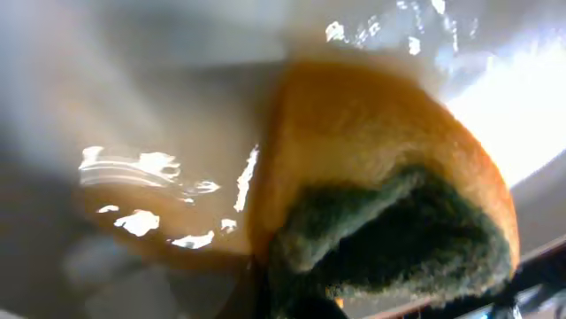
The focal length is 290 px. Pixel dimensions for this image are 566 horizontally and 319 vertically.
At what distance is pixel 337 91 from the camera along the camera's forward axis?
68mm

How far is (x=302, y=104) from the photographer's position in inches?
2.71

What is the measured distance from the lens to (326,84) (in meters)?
0.07

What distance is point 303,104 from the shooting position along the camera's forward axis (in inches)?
2.71
